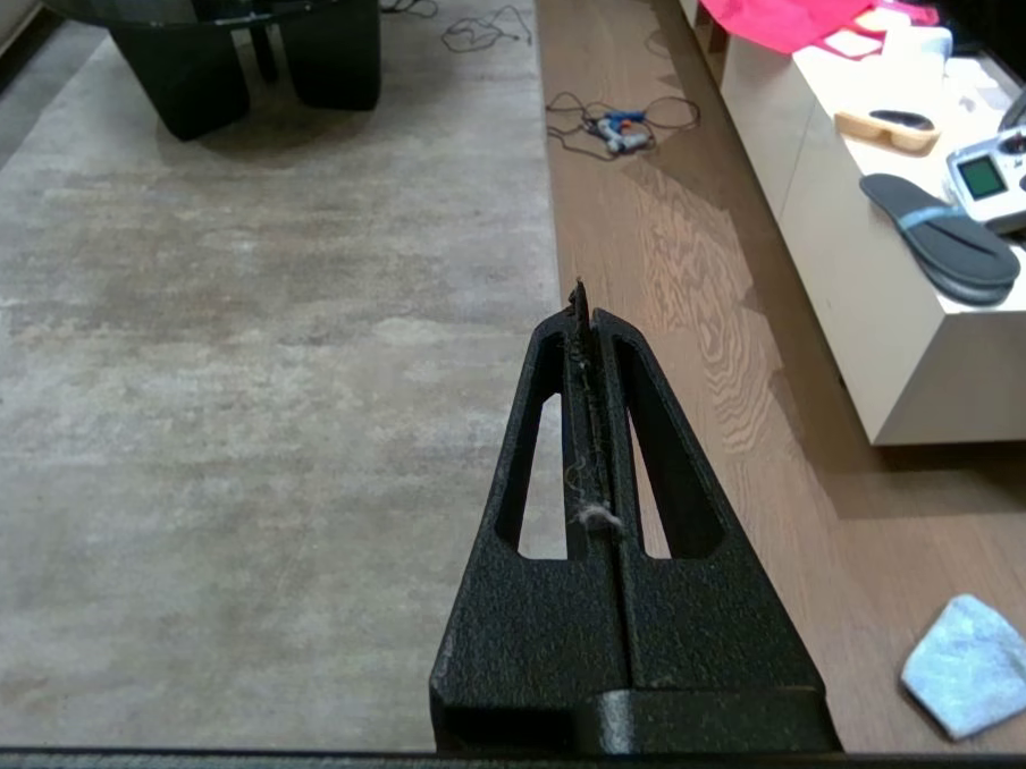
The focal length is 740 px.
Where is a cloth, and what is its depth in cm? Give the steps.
Position in the image: (970, 665)
Opposite edges: (927, 712), (1015, 629)
Size in pixels = sqrt((1015 - 927)^2 + (712 - 629)^2) = 121 px
Actual size: about 16.5 cm
Depth = focal length * actual size / size in pixels = 740 * 16.5 / 121 = 100.9 cm
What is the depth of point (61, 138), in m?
1.954
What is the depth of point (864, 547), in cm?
115.4
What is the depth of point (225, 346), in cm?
144.9
